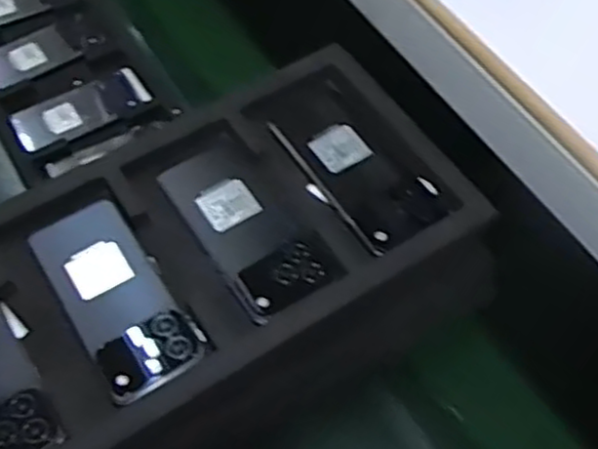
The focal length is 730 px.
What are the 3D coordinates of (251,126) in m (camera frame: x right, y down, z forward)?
(-0.041, -0.084, 0.625)

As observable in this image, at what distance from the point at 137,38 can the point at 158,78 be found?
0.076 m

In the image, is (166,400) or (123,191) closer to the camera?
(166,400)

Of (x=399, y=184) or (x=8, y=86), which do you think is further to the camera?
(x=8, y=86)

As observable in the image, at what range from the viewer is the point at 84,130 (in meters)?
0.947

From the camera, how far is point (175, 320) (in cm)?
53.2

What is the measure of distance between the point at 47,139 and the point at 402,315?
53.5 cm

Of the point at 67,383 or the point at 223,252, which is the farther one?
the point at 223,252

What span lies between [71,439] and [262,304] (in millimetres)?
167

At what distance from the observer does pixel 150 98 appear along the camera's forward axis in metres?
0.982

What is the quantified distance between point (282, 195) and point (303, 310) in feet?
0.373

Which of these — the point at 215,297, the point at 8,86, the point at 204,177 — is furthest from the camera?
the point at 8,86

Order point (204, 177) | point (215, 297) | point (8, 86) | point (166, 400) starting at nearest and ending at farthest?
point (166, 400)
point (215, 297)
point (204, 177)
point (8, 86)

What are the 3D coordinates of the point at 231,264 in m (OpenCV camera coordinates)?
(-0.052, 0.031, 0.566)

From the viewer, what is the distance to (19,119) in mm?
919

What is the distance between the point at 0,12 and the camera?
102.5 centimetres

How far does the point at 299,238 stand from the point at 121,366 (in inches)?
6.70

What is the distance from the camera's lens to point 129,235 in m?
0.576

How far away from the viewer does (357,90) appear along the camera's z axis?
0.656m

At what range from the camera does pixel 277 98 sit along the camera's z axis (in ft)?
2.096

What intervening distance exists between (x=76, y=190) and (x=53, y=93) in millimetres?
422

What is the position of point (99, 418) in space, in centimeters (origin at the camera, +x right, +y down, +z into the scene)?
(-13.7, 13.3, 49.2)

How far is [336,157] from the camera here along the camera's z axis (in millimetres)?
629
